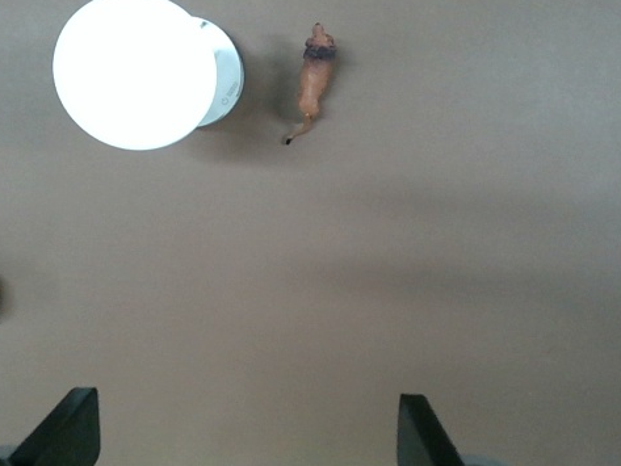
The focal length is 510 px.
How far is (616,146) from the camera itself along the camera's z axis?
2.041 feet

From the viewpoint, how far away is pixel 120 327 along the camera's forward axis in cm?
64.3

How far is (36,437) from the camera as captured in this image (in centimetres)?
11.8

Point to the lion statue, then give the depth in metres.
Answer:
(313, 84), 0.536 metres

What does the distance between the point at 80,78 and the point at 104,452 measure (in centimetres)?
54.5

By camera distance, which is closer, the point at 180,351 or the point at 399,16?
the point at 399,16

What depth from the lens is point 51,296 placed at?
63.0 cm

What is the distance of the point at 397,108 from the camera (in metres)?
0.599

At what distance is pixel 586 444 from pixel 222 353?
20.12 inches

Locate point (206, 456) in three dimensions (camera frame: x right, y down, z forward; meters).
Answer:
(-0.144, 0.308, 0.693)

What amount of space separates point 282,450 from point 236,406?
9.2cm

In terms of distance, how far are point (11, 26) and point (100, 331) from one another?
379mm

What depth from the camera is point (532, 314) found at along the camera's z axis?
2.187 feet

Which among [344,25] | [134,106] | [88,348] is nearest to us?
[134,106]

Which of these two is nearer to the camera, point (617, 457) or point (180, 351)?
point (180, 351)

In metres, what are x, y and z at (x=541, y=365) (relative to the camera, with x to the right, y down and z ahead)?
(0.302, 0.174, 0.684)

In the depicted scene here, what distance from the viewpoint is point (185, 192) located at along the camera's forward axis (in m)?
0.608

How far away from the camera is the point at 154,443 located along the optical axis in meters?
0.685
